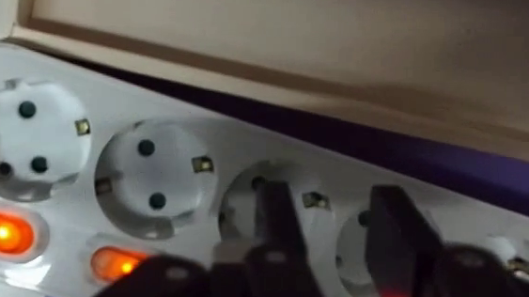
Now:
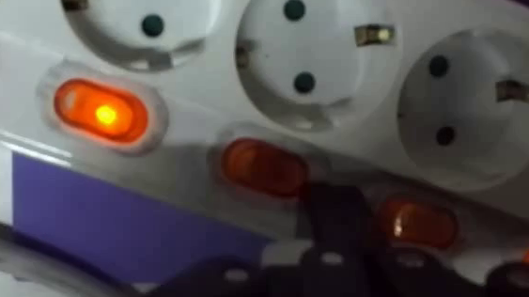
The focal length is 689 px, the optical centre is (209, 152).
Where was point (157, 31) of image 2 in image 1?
[161, 204]
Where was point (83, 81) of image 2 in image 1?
[111, 248]
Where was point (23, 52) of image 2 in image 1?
[68, 229]
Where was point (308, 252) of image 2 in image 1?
on the gripper
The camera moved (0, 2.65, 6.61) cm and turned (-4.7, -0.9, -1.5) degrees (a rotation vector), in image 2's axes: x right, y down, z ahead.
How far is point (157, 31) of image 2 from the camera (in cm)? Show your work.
Match in image 1: (161, 204)
Lens distortion: small
With the camera's turn undone = (161, 204) rotated by (4.7, 0.9, 1.5) degrees = (171, 146)
Parallax in y = 146 - 31 = 115 px
Pixels from centre = 146 - 152 = -6 px
Depth = (focal length × move down - pixels from centre × move ahead) / parallax = (689 × 2.65 - (-6) × 6.61) / 115 = (1825.85 - (-39.66)) / 115 = 1865.51 / 115 = 16.2 cm
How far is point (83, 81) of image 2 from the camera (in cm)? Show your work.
Match in image 1: (111, 248)
Lens distortion: small
With the camera's turn undone = (111, 248) rotated by (4.7, 0.9, 1.5) degrees = (121, 188)
Parallax in y = 188 - 81 = 107 px
Pixels from centre = 188 - 152 = 36 px
Depth = (focal length × move down - pixels from centre × move ahead) / parallax = (689 × 2.65 - 36 × 6.61) / 107 = (1825.85 - 237.96) / 107 = 1587.89 / 107 = 14.8 cm
